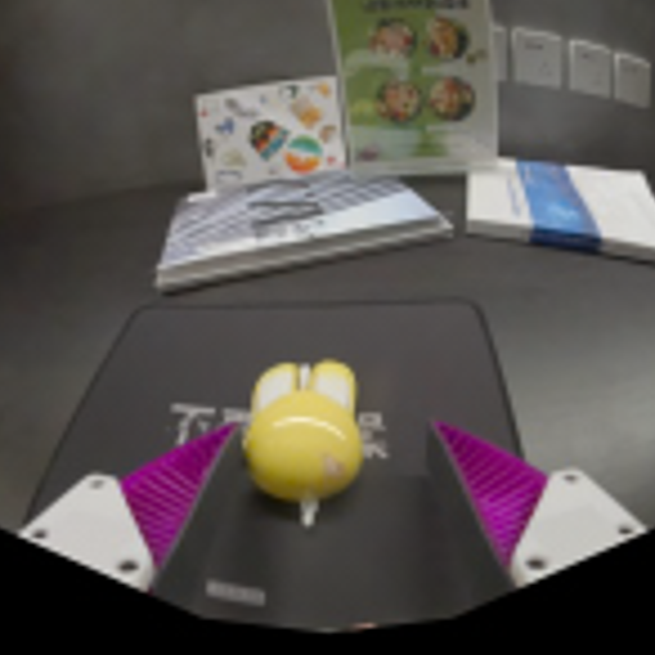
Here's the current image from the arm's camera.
Of pixel (589, 51) and the yellow mouse at pixel (307, 437), which has the smaller depth?
Answer:
the yellow mouse at pixel (307, 437)
dist the blue-and-white booklet at pixel (580, 208) to pixel (572, 231)? A rough figure will do.
Answer:
0.07 meters
What is the depth value of the dark mouse mat at pixel (414, 379)? A rough figure will do.
Answer:
0.25 meters
How far off is pixel (379, 545) from pixel (428, 132)? A rough figure will do.
Answer:
0.48 meters
closer to camera: pixel (248, 392) or the blue-and-white booklet at pixel (580, 208)?
Answer:
pixel (248, 392)
